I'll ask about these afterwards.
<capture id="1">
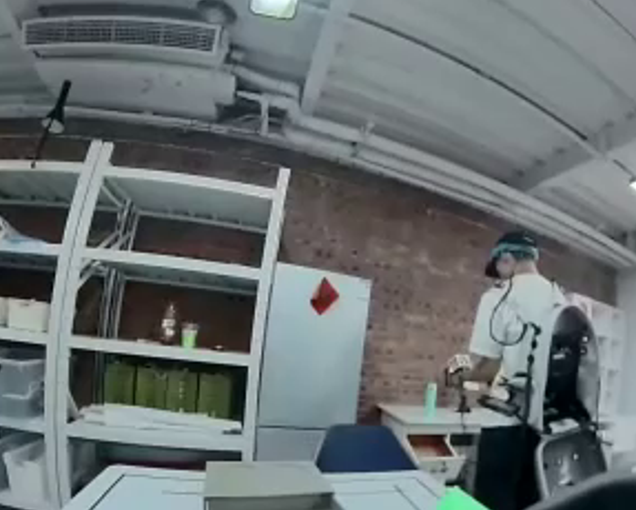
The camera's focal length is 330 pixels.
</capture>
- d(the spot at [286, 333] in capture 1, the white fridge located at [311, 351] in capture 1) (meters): 0.15
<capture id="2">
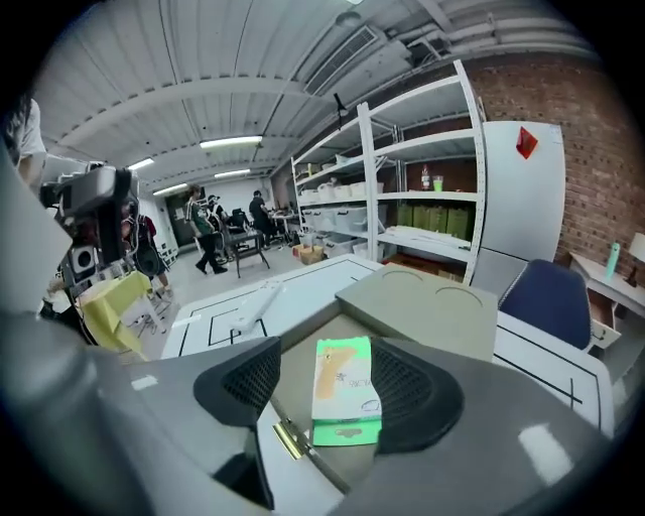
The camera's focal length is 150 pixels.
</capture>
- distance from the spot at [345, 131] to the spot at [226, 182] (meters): 5.40
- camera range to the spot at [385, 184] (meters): 1.86
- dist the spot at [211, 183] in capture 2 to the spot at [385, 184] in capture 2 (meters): 6.12
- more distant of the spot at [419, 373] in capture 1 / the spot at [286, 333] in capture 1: spot at [419, 373] in capture 1
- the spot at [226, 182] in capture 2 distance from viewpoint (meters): 4.86
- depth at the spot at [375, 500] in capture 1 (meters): 0.58
